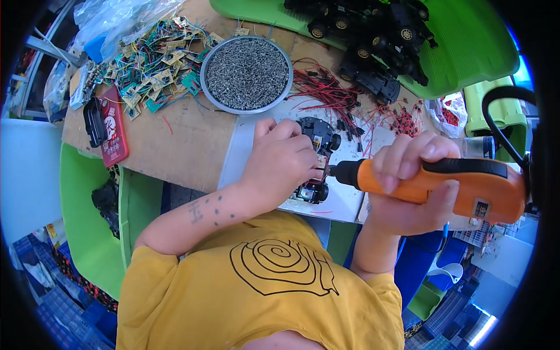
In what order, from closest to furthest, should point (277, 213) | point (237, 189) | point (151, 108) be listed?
point (237, 189), point (151, 108), point (277, 213)

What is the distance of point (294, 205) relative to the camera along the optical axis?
320mm

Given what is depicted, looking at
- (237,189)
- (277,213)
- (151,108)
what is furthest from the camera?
(277,213)

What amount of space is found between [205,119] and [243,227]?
215 mm

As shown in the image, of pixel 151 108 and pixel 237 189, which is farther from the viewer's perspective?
pixel 151 108

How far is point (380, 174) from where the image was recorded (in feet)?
0.399

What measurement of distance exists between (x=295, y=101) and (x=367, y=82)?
0.159 metres

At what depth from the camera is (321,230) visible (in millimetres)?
443

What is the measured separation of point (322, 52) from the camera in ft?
0.999

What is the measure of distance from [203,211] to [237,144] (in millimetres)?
131

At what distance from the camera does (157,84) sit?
24.5cm

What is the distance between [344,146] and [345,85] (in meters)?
0.129

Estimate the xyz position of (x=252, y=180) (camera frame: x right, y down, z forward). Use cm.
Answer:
(-2.1, 1.3, 21.2)

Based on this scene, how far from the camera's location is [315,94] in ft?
0.993

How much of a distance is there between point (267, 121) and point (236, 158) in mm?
104

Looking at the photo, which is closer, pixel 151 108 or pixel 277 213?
pixel 151 108

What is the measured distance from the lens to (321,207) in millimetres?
329

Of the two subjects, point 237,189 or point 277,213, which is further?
point 277,213

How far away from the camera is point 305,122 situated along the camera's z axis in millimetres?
301

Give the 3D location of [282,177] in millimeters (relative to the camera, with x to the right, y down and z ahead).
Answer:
(14, 9, 192)

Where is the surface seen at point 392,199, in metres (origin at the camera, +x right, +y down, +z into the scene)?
(0.105, 0.026, 0.127)

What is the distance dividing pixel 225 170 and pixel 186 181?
0.075m

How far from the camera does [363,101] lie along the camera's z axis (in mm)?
327
